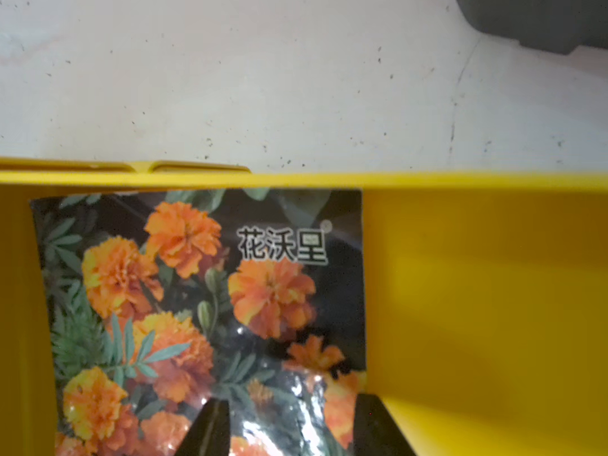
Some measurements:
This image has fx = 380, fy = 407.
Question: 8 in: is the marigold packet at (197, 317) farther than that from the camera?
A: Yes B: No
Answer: B

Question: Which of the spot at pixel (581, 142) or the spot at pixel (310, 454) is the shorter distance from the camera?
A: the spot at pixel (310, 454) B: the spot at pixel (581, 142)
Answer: A

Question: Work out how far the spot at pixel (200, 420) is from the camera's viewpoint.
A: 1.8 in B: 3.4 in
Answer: B

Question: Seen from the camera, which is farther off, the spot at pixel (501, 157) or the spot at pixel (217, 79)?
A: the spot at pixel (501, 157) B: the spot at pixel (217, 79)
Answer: B

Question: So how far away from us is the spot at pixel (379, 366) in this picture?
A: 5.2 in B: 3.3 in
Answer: A

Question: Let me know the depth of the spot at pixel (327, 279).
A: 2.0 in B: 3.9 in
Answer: B

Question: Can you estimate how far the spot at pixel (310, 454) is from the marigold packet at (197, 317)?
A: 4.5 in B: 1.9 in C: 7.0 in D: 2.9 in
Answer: B

